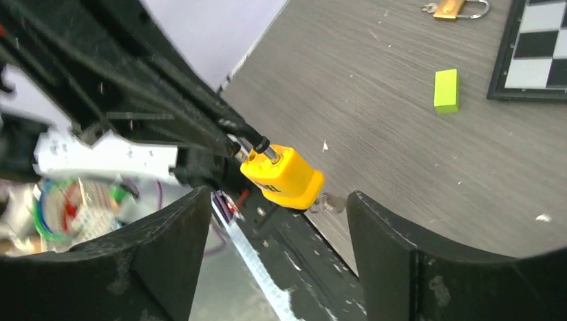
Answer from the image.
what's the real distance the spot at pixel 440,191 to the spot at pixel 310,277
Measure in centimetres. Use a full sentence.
Measured point to point, the spot at pixel 440,191 and the spot at pixel 310,277 are 21.0 centimetres apart.
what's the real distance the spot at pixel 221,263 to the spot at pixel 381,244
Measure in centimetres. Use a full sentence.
Measured point to point, the spot at pixel 221,263 and the spot at pixel 381,244 are 47.9 centimetres apart.
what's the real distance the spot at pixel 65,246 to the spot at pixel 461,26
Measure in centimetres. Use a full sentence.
Measured point to point, the spot at pixel 65,246 and the spot at pixel 461,26 are 97.0 centimetres apart.
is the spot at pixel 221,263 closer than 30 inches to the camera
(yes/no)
yes
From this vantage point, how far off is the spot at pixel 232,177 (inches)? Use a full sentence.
The distance between the lens and the spot at pixel 232,177 is 19.7 inches.
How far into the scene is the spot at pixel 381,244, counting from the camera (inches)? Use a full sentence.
The estimated depth of the spot at pixel 381,244 from the camera is 3.8 inches.
